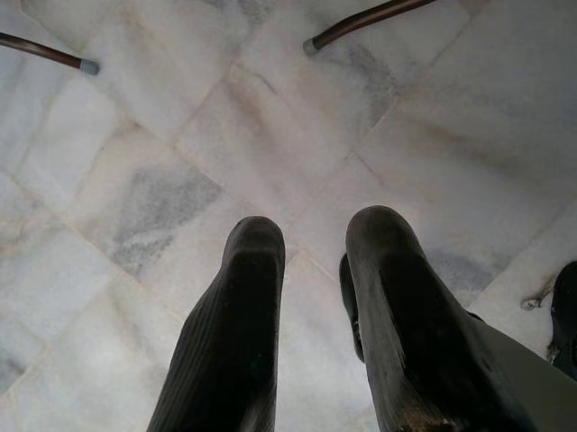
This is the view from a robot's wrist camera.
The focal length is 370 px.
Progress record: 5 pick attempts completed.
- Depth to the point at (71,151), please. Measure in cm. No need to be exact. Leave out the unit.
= 73
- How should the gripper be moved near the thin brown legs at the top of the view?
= Move it slowly and keep clear of the legs to avoid knocking them.
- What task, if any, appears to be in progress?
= No clear task; the gripper is empty
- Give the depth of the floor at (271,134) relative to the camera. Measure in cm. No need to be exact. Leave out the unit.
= 67
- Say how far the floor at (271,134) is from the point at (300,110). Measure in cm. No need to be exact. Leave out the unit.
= 7
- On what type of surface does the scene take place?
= A marble-like tiled floor
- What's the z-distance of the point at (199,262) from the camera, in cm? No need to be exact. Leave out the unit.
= 69
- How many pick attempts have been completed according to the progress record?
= The record states that 5 pick attempts have been completed.
